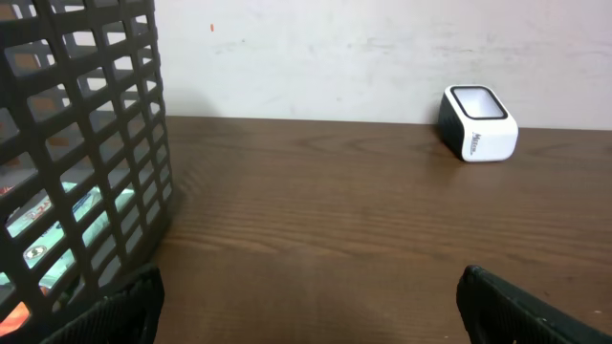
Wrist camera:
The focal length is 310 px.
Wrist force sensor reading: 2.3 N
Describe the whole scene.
A brown wood-grain tabletop stands against a white wall with some marks on it. A dark lattice-sided basket with colourful items inside is on the left, and a small white device with a dark-rimmed top panel sits near the back on the right. Dark gripper fingers show at the bottom corners.

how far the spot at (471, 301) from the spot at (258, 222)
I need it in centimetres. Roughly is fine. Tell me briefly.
~29 cm

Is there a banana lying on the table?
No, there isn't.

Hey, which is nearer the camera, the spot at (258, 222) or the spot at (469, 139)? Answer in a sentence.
The spot at (258, 222) is in front.

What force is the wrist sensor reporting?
The wrist force sensor reports 2.3 N.

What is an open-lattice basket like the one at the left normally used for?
Holding or storing items

